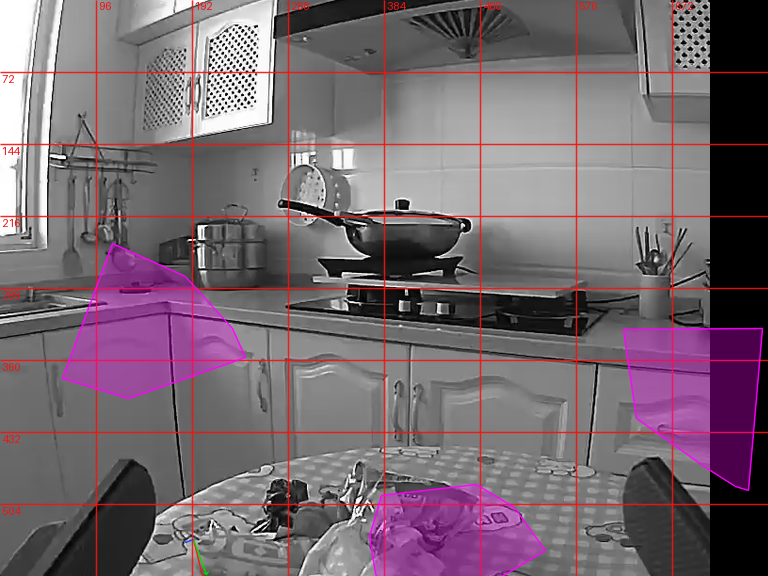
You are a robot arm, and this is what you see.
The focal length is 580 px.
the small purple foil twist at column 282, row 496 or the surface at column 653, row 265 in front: the small purple foil twist at column 282, row 496
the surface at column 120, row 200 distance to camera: 214 centimeters
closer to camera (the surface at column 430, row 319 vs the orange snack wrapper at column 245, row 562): the orange snack wrapper at column 245, row 562
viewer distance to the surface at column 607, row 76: 148 centimeters
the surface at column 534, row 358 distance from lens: 110 centimeters
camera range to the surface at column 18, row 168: 191 centimeters
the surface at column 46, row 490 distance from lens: 133 centimeters
